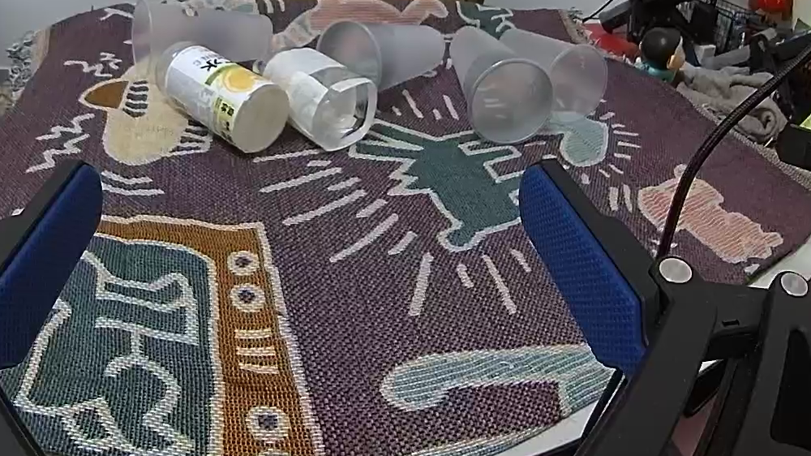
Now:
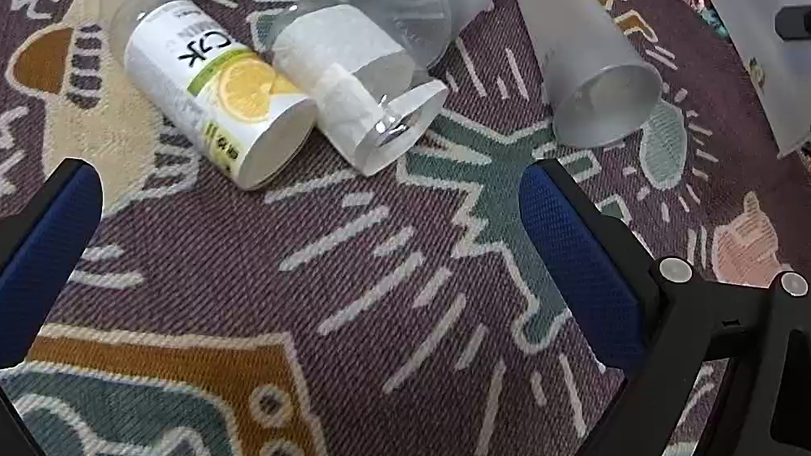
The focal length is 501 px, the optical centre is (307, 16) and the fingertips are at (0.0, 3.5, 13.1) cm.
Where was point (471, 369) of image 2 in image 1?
[402, 256]
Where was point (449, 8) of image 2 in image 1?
[381, 51]
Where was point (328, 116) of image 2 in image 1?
[295, 106]
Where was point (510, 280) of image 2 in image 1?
[436, 209]
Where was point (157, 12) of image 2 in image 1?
[187, 50]
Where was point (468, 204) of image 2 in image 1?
[402, 169]
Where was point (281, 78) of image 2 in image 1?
[263, 77]
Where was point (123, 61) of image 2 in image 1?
[164, 81]
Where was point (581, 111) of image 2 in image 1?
[499, 121]
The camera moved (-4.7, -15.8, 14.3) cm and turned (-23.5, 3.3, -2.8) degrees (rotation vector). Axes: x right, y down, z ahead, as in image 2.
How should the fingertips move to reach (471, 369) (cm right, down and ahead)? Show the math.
In image 1: (402, 256)
Lens distortion: too large to triangulate
Depth ≈ 20.5 cm
Right of the camera ≈ 8.6 cm
Down from the camera ≈ 18.6 cm
Offset = (right, down, depth) − fingertips = (8.6, 18.6, 20.5) − (0.0, 3.5, 13.1) = (8.6, 15.1, 7.4) cm
Between the fingers? no
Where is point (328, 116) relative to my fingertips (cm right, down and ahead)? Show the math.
In image 1: (295, 106)
Lens distortion: small
Without the rotation = (295, 106) rotated by (23.5, -3.3, 2.8) degrees = (266, -104)
Parallax in y = -104 − 116 = -220 px
Pixels from centre = -104 − 16 = -120 px
Depth = (focal length × move down − pixels from centre × move ahead) / parallax = (501 × (-15.8) − (-120) × 14.3) / (-220) = (-7915.8 − (-1716)) / (-220) = -6199.8 / (-220) = 28.2 cm
Right of the camera = (x − centre x) × depth / focal length = (328 − 307) × 28.2 / 501 = 1.2 cm
Down from the camera = (y − centre y) × depth / focal length = (116 − 16) × 28.2 / 501 = 5.6 cm
Offset = (right, down, depth) − fingertips = (1.2, 5.6, 28.2) − (0.0, 3.5, 13.1) = (1.2, 2.1, 15.1) cm
Between the fingers? no
